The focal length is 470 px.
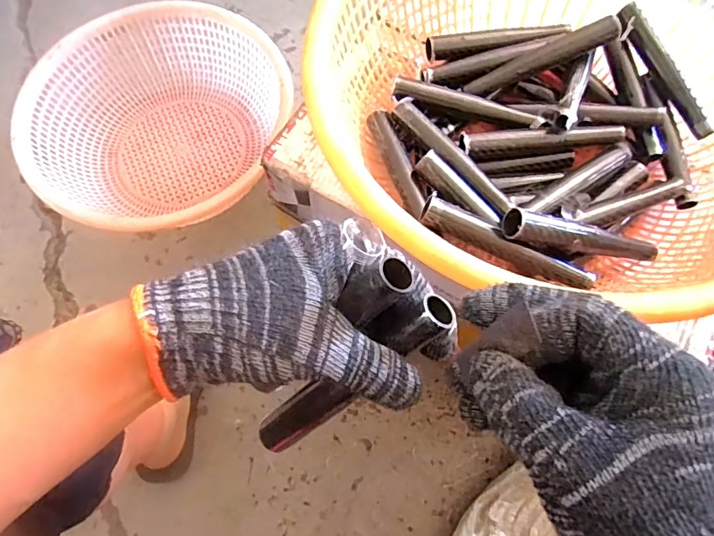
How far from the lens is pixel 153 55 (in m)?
0.811

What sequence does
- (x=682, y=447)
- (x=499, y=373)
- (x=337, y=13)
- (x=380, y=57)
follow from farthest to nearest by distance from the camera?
1. (x=380, y=57)
2. (x=337, y=13)
3. (x=499, y=373)
4. (x=682, y=447)

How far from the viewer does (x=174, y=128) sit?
835 mm

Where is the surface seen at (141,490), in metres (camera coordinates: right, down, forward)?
(-0.291, 0.300, 0.637)

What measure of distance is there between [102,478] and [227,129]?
2.044 feet

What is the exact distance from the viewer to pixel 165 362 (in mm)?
190

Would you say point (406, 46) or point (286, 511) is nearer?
point (406, 46)

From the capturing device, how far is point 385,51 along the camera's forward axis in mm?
471

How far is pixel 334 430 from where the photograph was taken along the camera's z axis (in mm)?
661

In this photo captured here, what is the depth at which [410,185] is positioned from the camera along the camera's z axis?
0.406 metres

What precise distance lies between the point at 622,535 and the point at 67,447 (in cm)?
20.8

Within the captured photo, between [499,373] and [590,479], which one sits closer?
[590,479]

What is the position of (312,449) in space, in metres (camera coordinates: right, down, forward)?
(-0.061, 0.252, 0.653)

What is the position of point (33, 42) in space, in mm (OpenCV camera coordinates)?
(-611, -425, 889)

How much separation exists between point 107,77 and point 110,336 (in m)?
0.774

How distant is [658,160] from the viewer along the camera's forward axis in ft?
1.469

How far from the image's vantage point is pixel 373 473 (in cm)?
64.0

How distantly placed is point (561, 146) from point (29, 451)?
1.445 feet

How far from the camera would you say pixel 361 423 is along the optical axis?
2.171 feet

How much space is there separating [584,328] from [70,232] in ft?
2.667

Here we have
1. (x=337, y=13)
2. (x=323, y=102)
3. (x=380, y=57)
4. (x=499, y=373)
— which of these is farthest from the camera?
(x=380, y=57)

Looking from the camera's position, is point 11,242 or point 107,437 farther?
point 11,242

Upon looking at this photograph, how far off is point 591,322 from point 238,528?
1.943 feet
